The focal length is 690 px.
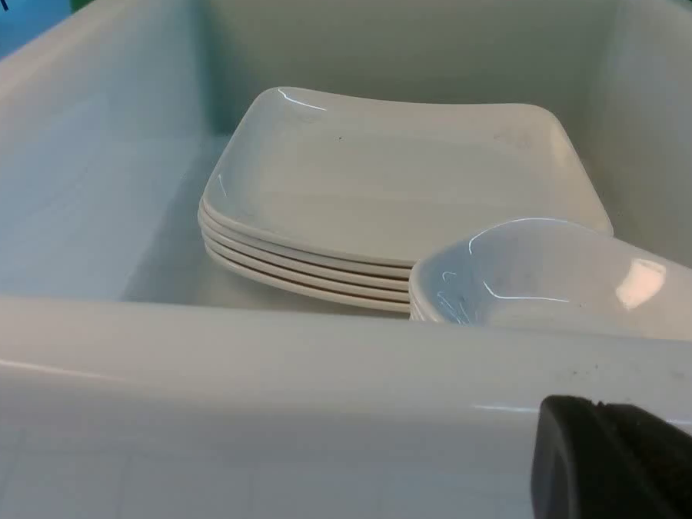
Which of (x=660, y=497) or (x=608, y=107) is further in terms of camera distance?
(x=608, y=107)

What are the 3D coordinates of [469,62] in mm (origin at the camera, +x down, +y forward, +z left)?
(-163, 580, -102)

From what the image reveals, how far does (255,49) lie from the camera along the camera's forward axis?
1.898 feet

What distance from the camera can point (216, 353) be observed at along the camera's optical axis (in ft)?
0.478

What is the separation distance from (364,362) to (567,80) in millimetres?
505

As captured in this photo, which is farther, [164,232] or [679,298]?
[164,232]

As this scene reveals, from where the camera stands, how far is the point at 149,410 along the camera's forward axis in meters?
0.141

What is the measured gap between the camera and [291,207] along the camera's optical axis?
1.373 feet

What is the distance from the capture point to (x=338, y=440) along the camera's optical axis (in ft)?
0.463

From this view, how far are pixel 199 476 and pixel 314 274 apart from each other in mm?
197

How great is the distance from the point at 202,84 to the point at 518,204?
0.940 feet

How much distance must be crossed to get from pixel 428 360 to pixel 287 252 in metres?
0.227

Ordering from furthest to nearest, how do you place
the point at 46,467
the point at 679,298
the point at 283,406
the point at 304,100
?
the point at 304,100 > the point at 679,298 > the point at 46,467 > the point at 283,406

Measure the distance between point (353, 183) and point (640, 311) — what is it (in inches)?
8.44

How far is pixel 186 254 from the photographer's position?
0.440 m

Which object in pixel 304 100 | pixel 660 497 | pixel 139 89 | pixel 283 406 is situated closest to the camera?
pixel 660 497

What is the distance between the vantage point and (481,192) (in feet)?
1.491

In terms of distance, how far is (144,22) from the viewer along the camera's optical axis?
43.9cm

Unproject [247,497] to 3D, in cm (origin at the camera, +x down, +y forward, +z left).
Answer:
(6.2, 18.0, 2.6)

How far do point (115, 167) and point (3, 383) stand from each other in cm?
26.8

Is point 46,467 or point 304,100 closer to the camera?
point 46,467

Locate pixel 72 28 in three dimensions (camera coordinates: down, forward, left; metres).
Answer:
(-0.119, 0.358, 0.141)

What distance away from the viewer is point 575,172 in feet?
1.453
